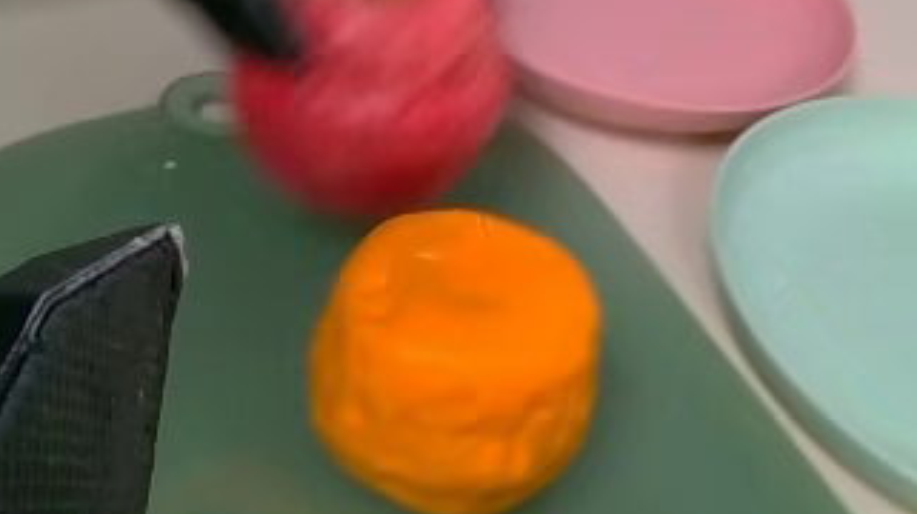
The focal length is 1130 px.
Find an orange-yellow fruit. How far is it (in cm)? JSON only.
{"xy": [455, 346], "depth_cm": 24.9}
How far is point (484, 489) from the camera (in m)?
0.261
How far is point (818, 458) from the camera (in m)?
0.316
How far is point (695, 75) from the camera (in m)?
0.452
